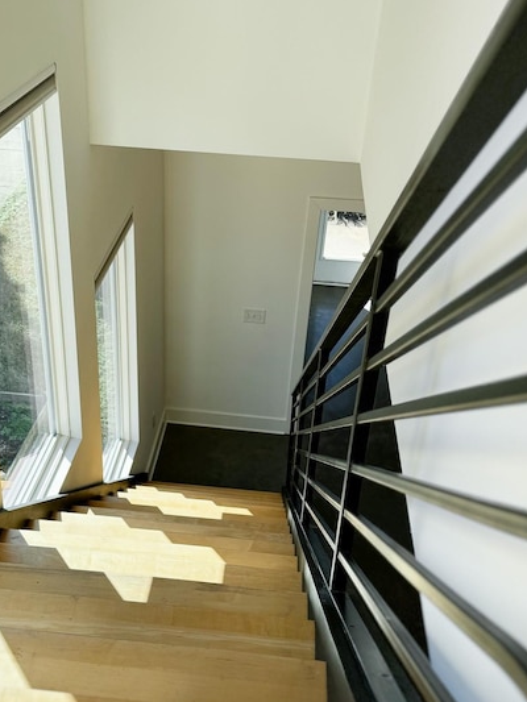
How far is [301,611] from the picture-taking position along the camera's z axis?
5.46 feet

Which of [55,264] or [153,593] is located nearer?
[153,593]

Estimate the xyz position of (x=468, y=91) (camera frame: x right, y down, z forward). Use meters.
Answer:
(0.22, -0.28, 0.74)

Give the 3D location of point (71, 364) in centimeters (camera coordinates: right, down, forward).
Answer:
(-90, 6, 301)

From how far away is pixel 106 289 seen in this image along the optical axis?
3.95 m

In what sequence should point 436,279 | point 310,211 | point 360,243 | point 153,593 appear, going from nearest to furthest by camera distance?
point 436,279, point 153,593, point 310,211, point 360,243

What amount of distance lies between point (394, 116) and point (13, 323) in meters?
1.62

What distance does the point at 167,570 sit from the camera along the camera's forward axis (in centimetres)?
207

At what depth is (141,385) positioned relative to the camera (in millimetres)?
4749

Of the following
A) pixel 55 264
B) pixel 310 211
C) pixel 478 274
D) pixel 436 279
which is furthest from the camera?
pixel 310 211

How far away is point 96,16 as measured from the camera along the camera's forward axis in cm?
290

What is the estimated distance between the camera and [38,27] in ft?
7.39

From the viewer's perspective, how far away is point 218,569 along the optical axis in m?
2.09

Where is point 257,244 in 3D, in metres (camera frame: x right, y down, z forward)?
(-0.06, -0.86, 5.30)

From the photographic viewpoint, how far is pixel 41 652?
48.8 inches

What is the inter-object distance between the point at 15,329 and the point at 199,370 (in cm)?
338

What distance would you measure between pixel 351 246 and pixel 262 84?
194 inches

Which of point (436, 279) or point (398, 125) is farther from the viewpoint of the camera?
point (398, 125)

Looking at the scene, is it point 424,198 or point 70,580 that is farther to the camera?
point 70,580

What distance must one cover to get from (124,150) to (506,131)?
2965mm

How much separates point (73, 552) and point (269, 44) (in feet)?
7.58

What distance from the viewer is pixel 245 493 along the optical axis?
4.61 meters

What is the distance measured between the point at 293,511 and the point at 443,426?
1.82 m
